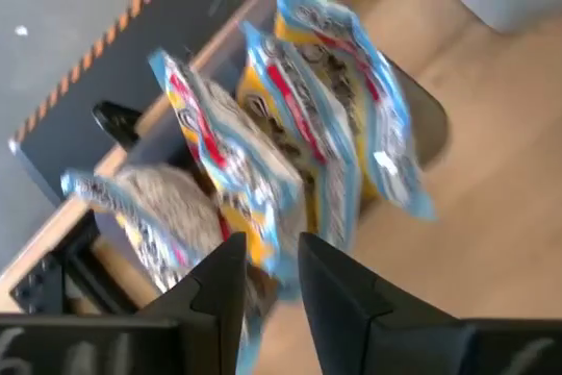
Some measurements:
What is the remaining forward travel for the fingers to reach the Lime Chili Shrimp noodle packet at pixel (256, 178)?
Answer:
4.0 centimetres
